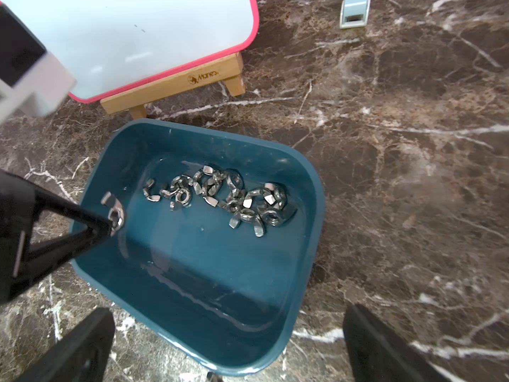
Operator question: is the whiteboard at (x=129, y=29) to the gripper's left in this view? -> yep
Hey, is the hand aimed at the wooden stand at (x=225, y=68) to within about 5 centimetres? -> nope
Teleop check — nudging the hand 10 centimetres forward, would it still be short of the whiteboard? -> yep
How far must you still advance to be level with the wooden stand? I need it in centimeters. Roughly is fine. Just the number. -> 22
